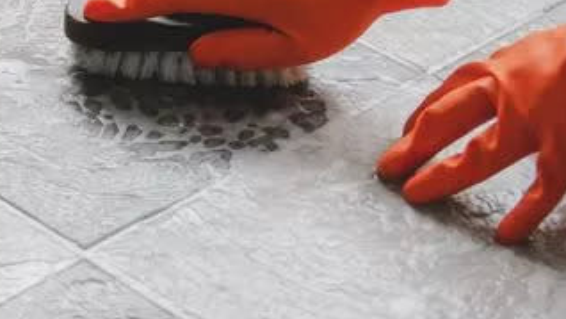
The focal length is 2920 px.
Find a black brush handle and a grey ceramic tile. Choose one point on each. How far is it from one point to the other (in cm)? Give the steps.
Black brush handle: at (145, 31), depth ≈ 163.9 cm
Grey ceramic tile: at (50, 109), depth ≈ 162.8 cm
Offset in the image plane ≈ 6.9 cm
Depth offset = 163.9 − 162.8 = 1.1 cm
Distance = √(offset in the image plane² + depth offset²) = √(6.9² + 1.1²) = 7.0 cm
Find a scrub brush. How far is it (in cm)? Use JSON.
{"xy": [161, 50], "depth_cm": 164.4}
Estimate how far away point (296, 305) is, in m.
1.494
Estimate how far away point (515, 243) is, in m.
1.543
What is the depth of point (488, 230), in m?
1.554
